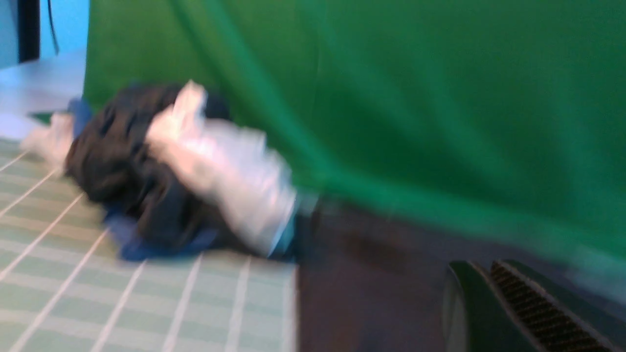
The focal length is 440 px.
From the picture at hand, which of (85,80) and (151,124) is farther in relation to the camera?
(85,80)

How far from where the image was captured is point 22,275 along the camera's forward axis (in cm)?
35.5

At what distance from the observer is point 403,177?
2.255ft

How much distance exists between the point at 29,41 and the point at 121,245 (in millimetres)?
725

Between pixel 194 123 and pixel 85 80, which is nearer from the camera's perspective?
pixel 194 123

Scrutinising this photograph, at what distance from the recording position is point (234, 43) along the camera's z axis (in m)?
0.589

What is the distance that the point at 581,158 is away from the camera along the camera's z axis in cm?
68.6

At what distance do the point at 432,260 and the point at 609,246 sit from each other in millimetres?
380

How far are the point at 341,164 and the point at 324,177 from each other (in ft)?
0.116

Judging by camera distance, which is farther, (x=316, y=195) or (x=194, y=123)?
(x=316, y=195)

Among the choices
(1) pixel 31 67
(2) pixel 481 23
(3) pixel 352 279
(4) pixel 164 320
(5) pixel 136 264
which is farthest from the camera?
(1) pixel 31 67

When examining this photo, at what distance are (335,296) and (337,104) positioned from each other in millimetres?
298

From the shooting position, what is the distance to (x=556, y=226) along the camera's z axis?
727 mm

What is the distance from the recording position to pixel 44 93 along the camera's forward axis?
732mm

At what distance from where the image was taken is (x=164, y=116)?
1.426 ft

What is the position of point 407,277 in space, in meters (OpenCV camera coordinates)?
(0.107, 0.111, 0.509)

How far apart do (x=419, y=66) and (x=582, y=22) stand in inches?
8.71

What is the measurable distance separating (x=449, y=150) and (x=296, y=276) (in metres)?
0.342

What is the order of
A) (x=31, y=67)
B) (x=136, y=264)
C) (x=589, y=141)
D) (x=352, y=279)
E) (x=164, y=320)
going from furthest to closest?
(x=31, y=67)
(x=589, y=141)
(x=352, y=279)
(x=136, y=264)
(x=164, y=320)

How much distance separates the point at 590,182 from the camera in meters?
0.701

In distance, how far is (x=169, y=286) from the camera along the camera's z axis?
15.39 inches

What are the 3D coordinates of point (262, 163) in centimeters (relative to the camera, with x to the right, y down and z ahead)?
(-5.5, -2.0, 47.4)

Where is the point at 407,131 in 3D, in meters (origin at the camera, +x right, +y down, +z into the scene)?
(0.138, -0.075, 0.658)
